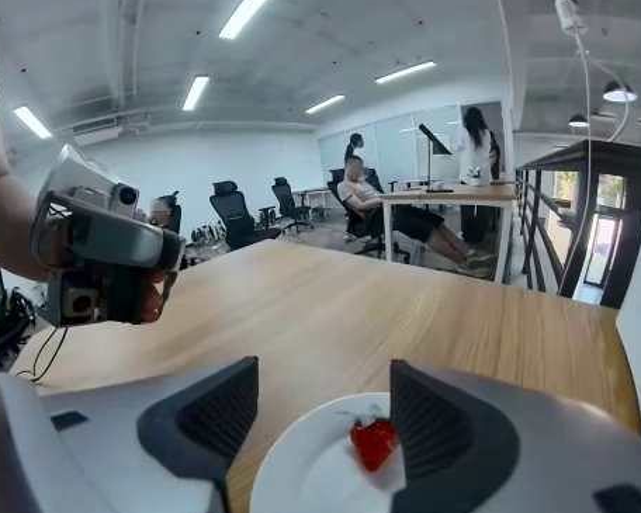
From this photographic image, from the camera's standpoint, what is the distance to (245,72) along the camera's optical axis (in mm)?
3516

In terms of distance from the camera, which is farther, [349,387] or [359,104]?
[359,104]

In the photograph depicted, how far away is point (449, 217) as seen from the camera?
3.731 m

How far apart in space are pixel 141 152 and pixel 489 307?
5875 millimetres

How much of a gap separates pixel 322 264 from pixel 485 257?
178.8 centimetres

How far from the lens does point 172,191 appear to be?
13.699 ft

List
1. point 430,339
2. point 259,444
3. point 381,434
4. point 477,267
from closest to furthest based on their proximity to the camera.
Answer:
point 381,434
point 259,444
point 430,339
point 477,267

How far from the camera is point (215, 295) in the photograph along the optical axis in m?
0.392

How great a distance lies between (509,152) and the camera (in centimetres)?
310.6

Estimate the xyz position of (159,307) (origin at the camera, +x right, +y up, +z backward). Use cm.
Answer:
(-14.1, -4.4, -15.8)

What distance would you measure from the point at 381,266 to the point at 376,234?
1.771m

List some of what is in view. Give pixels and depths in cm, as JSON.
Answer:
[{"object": "strawberry", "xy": [373, 442], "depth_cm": 11.2}, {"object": "wooden table", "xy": [333, 298], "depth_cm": 33.1}]

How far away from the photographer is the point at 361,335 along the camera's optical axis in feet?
0.802

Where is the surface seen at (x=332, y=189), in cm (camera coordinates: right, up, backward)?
(13.0, 74.1, -226.0)

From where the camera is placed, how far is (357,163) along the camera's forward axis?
218.8 cm

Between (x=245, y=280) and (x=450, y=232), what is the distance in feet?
6.190

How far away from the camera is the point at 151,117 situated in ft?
10.333

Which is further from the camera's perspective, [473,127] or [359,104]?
[359,104]
